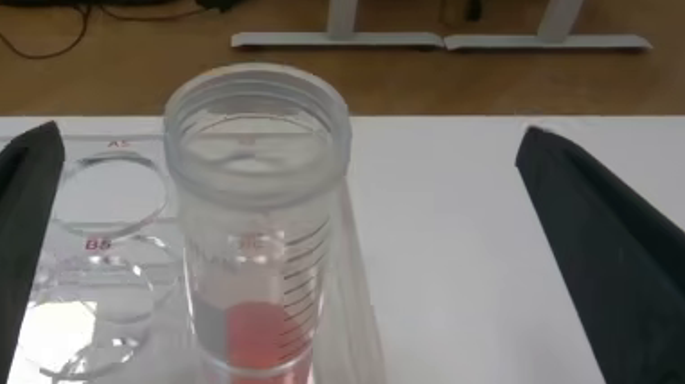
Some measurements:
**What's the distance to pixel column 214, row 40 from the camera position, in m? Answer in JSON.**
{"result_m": 1.59}

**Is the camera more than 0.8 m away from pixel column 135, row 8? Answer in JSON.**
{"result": true}

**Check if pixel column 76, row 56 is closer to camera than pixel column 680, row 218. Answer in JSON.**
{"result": false}

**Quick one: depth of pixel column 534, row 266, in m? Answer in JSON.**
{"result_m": 0.23}

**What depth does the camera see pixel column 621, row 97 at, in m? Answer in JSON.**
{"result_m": 1.62}

